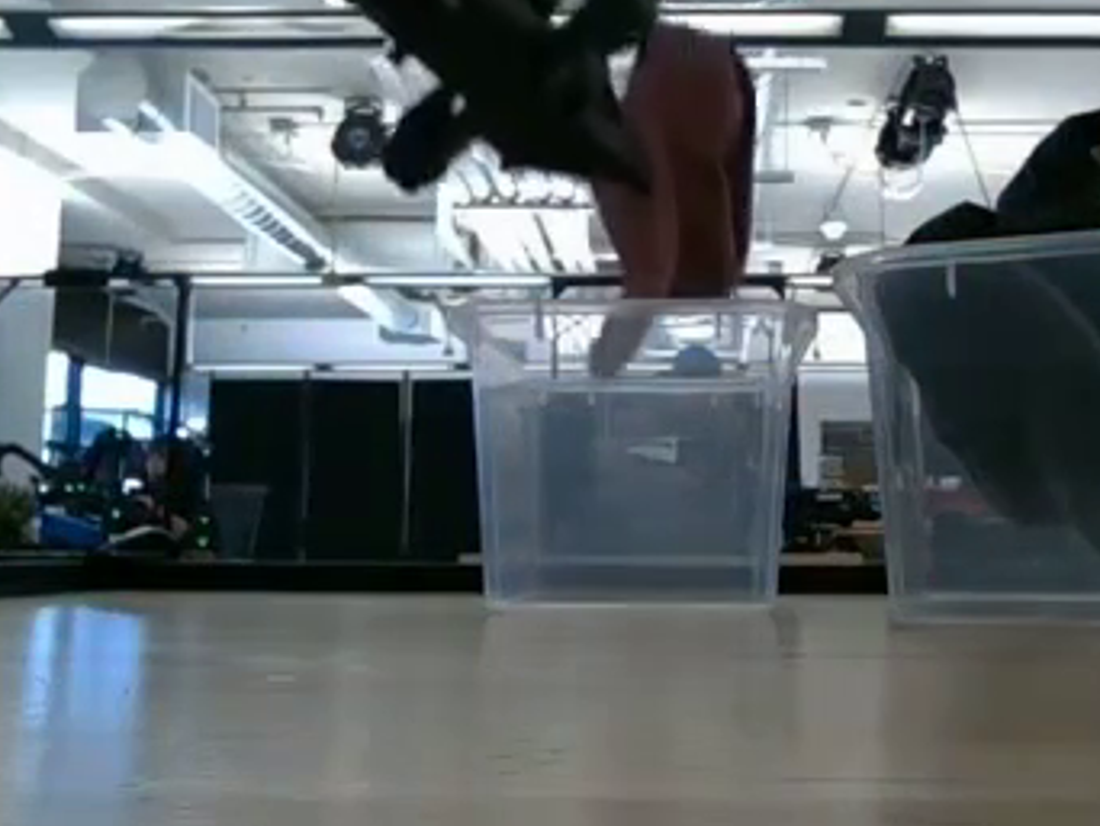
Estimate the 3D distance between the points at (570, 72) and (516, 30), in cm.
3.1
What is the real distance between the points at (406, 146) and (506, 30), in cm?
10.4
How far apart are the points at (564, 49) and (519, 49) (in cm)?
2.1
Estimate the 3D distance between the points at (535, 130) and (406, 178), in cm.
8.1
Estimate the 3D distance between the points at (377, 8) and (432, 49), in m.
0.03
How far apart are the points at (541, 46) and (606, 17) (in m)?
0.06
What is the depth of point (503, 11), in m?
0.48
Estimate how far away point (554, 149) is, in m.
0.53
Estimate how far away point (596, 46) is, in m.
0.46
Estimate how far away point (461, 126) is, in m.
0.55
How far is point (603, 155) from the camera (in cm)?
53.7
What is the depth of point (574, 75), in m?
0.50
